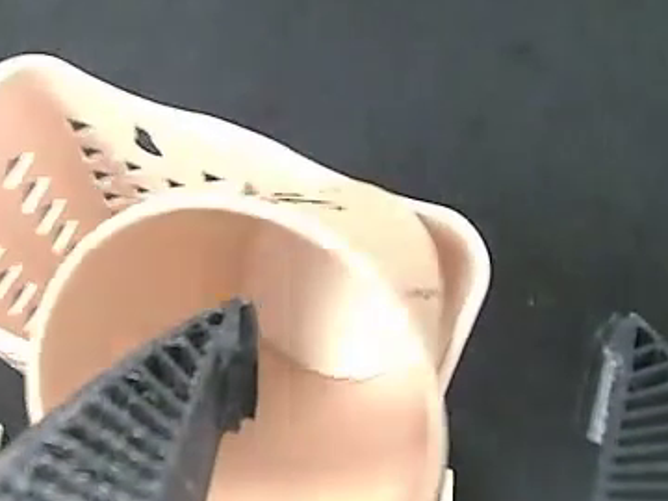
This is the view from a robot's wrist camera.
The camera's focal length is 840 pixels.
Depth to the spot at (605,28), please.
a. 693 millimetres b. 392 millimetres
b.
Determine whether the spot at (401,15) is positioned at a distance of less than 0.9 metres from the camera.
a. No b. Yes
b.
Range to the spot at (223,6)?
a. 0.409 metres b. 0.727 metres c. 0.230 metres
a.
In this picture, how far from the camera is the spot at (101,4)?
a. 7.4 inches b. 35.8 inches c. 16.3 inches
c.
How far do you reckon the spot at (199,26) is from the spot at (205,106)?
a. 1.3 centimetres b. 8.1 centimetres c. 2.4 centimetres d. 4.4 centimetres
d.
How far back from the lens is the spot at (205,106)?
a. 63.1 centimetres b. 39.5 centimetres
b.
